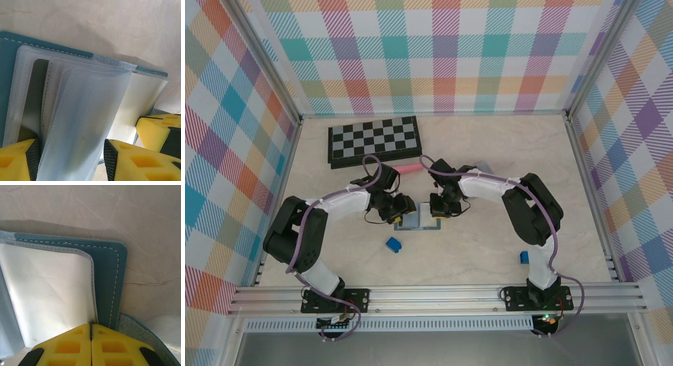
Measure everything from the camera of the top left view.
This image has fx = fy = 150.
the card holder seen at (9, 86) in-plane fingertip correction:
3.5 cm left, 3.8 cm up.
the card holder seen at (9, 86) depth value:
8.3 cm.
